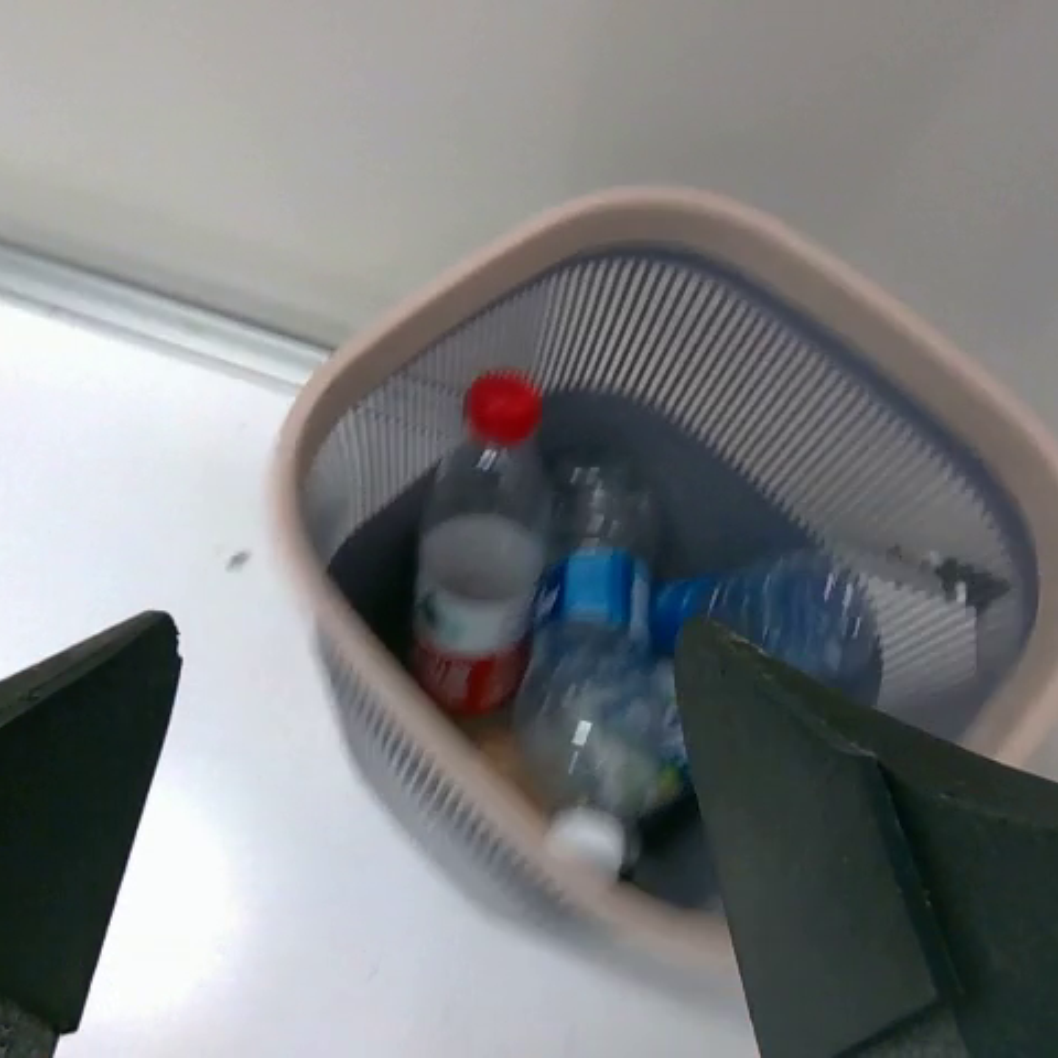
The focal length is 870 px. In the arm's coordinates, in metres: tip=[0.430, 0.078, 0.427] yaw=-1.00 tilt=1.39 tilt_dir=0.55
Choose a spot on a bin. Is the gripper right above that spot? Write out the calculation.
Bin: at (792, 413)
Spot straight below the gripper: (373, 901)
Error right in the image ≈ 0.167 m
Error up in the image ≈ 0.172 m
Image right, in the arm's axes = (cos(yaw), sin(yaw)) = (cos(-1.00), sin(-1.00)) = (0.540, -0.841)
Image up, in the arm's axes = (-sin(yaw), cos(yaw)) = (0.841, 0.540)
Move = error right × image right + error up × image up = 0.167 × (0.540, -0.841) + 0.172 × (0.841, 0.540) = (0.235, -0.048) m
Goal = tip + move = (0.430, 0.078) + (0.235, -0.048) = (0.665, 0.030) m
Distance to move = √(0.235² + (-0.048)²) = 0.240 m
Lined up (within 0.02 m)? 0.240 ≥ 0.02, so no
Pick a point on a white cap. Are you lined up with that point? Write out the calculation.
White cap: at (605, 836)
Spot straight below the gripper: (373, 901)
Error right in the image ≈ 0.084 m
Error up in the image ≈ 0.003 m
Image right, in the arm's axes = (cos(yaw), sin(yaw)) = (cos(-1.00), sin(-1.00)) = (0.540, -0.841)
Image up, in the arm's axes = (-sin(yaw), cos(yaw)) = (0.841, 0.540)
Move = error right × image right + error up × image up = 0.084 × (0.540, -0.841) + 0.003 × (0.841, 0.540) = (0.048, -0.069) m
Goal = tip + move = (0.430, 0.078) + (0.048, -0.069) = (0.478, 0.009) m
Distance to move = √(0.048² + (-0.069)²) = 0.084 m
Lined up (within 0.02 m)? 0.084 ≥ 0.02, so no
